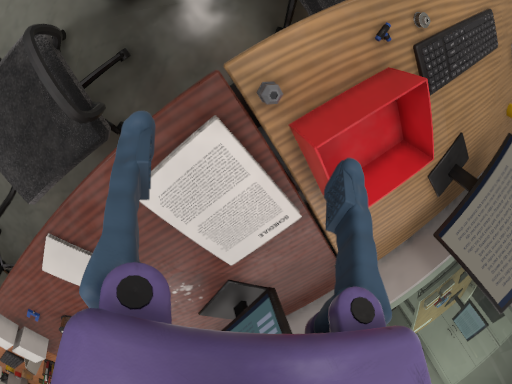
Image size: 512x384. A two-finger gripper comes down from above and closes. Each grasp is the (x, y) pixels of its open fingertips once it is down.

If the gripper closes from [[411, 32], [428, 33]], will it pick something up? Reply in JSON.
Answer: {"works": false, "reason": "misses"}

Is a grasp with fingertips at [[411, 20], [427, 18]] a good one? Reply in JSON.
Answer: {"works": true}

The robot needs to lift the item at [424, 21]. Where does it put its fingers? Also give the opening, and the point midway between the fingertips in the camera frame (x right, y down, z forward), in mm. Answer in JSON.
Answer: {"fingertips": [[418, 7], [420, 32]], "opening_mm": 58, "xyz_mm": [357, -375, 364]}

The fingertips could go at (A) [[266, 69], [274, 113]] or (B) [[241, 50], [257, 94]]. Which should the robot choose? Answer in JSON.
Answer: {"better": "A", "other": "finger_hits_object"}

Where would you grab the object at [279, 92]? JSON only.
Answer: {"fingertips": [[259, 106], [277, 78]]}

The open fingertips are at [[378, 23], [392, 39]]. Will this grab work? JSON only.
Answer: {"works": true}

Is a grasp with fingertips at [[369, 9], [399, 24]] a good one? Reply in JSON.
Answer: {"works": false, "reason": "misses"}

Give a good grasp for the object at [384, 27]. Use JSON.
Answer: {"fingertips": [[376, 25], [390, 44]]}

